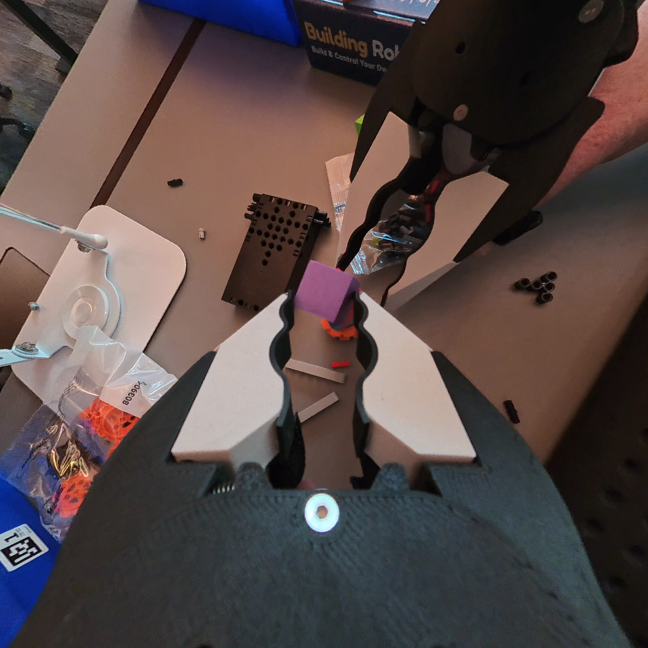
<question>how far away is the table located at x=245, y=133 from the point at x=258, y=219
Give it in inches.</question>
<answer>4.7 inches</answer>
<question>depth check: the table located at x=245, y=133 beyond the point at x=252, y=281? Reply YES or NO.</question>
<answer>YES</answer>
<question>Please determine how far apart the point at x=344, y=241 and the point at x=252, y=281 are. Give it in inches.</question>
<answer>3.8 inches</answer>
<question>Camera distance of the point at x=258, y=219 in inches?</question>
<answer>9.7 inches</answer>
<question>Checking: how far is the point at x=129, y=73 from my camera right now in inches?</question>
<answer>13.4 inches</answer>
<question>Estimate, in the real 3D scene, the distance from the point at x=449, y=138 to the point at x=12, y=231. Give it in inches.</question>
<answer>20.6 inches</answer>
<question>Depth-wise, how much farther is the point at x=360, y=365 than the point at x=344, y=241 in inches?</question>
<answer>2.0 inches</answer>
